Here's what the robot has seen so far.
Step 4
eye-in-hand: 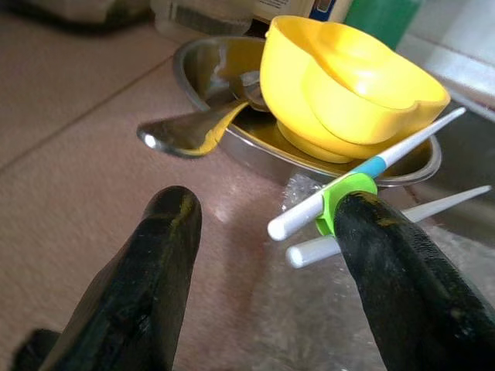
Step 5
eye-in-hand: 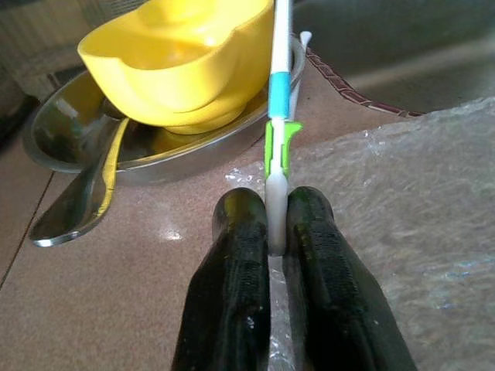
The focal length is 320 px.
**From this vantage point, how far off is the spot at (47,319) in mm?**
About 126 mm

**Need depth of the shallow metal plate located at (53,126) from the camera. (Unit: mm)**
About 194 mm

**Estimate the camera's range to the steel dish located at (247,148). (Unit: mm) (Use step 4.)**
About 141 mm

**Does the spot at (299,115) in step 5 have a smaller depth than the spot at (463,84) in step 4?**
Yes

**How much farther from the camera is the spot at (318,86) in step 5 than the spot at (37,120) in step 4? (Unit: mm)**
45 mm

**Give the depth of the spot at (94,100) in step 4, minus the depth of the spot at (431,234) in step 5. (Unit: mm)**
78 mm

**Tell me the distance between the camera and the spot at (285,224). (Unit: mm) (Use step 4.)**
About 101 mm

